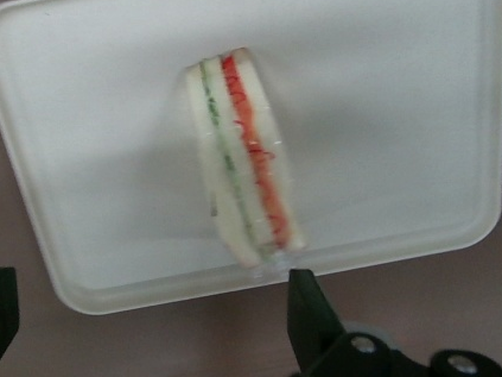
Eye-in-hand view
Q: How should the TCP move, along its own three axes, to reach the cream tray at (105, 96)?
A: 5.1 centimeters to the left, 4.3 centimeters up, 19.2 centimeters forward
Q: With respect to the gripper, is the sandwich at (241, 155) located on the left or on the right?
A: right
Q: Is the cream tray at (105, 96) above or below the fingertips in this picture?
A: above
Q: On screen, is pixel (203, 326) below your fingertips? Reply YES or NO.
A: YES
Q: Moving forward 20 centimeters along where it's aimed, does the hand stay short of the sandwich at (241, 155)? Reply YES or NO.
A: NO
